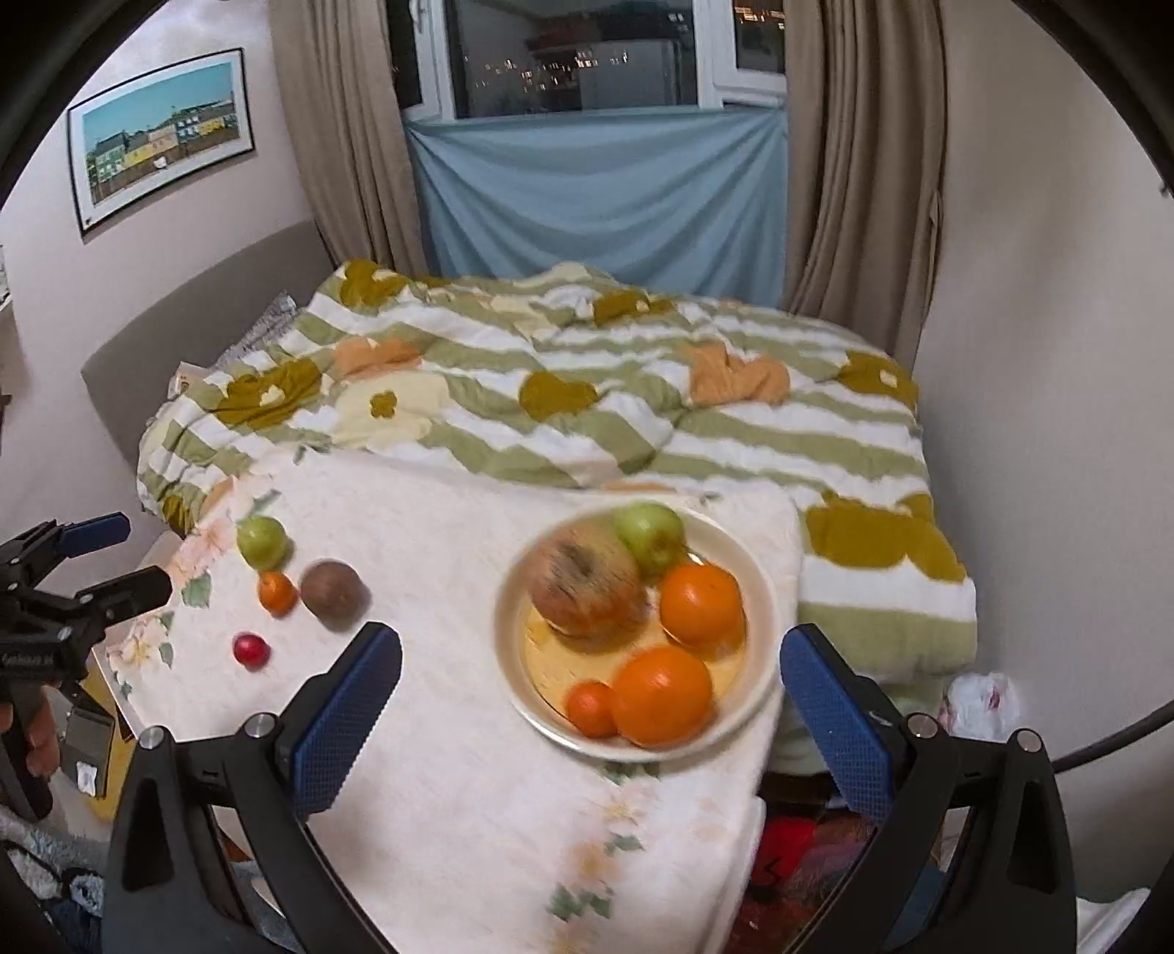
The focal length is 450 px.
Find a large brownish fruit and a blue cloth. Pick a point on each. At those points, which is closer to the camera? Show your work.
Large brownish fruit: pixel (580, 577), depth ≈ 27.6 cm
Blue cloth: pixel (670, 200), depth ≈ 119.0 cm
Comparison: 27.6 < 119.0
Closer to the camera: large brownish fruit
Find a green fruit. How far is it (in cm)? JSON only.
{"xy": [263, 541], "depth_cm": 35.0}
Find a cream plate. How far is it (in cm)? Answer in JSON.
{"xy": [706, 538], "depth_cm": 34.0}
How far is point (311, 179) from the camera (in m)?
1.155
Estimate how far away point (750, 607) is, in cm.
30.2
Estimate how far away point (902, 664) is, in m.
0.390
